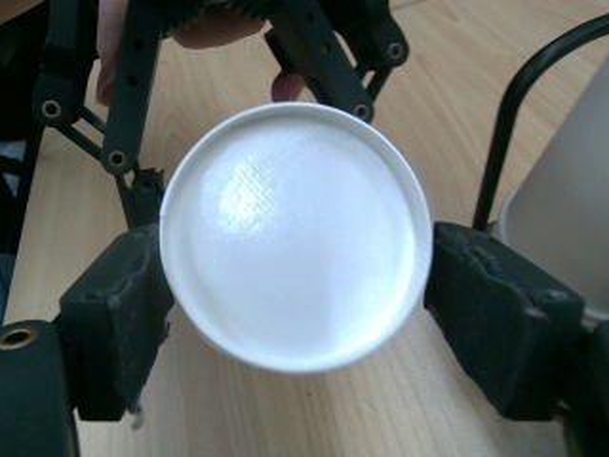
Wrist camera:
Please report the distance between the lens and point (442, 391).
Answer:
About 20 cm from the camera.
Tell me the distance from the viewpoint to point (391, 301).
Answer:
Roughly 9 cm from the viewpoint.
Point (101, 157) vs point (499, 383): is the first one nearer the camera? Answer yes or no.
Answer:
no
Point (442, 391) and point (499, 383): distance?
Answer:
That's roughly 14 cm.
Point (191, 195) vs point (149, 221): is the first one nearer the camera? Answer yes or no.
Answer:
yes
